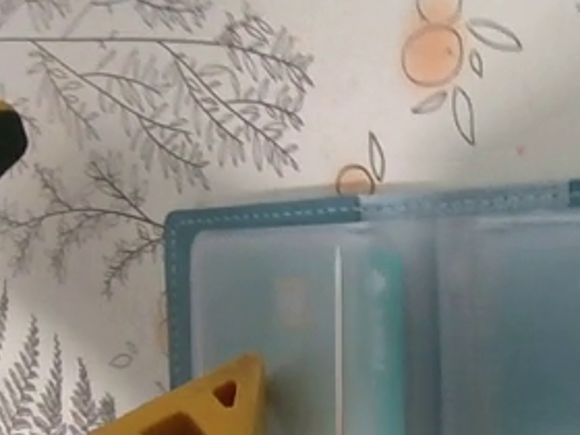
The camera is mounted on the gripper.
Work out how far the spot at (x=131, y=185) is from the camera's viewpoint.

211 millimetres

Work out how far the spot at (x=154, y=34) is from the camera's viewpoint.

203 millimetres

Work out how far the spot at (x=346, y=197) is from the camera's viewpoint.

162 millimetres

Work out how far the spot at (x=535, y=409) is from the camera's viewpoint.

130 millimetres

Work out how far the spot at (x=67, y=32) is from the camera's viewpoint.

229 millimetres

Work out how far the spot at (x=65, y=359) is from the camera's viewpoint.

233 millimetres

